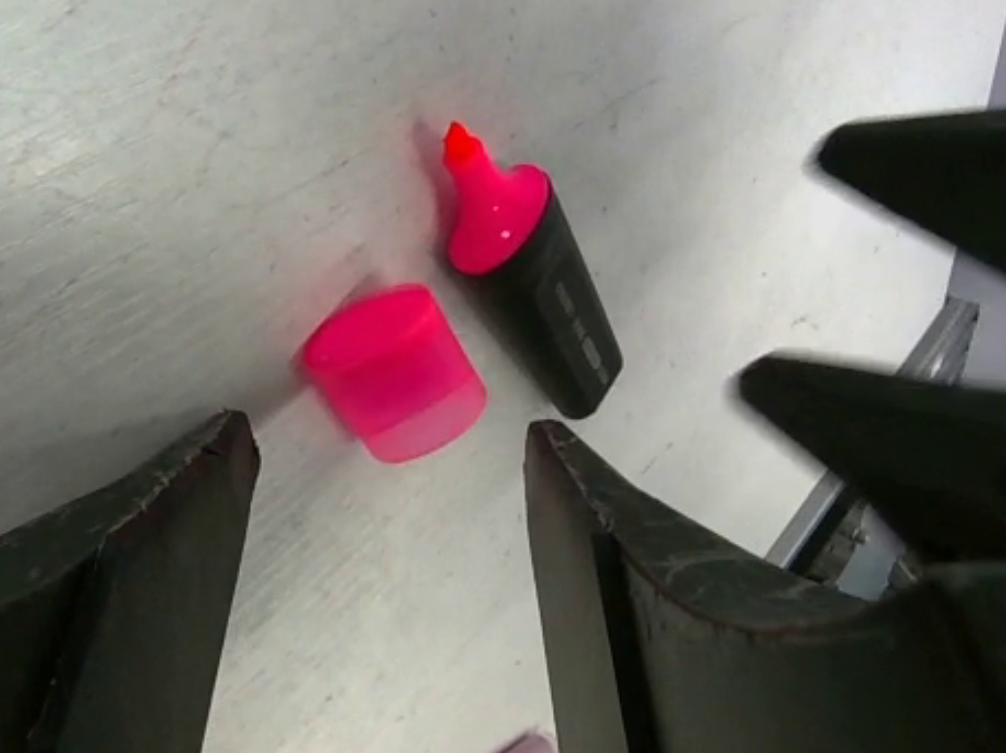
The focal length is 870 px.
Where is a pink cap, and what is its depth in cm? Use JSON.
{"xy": [389, 365], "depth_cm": 15.7}
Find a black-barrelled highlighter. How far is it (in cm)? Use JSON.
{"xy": [515, 251], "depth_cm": 16.8}
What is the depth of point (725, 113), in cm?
25.0
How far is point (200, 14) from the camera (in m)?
0.123
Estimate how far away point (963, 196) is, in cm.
16.8
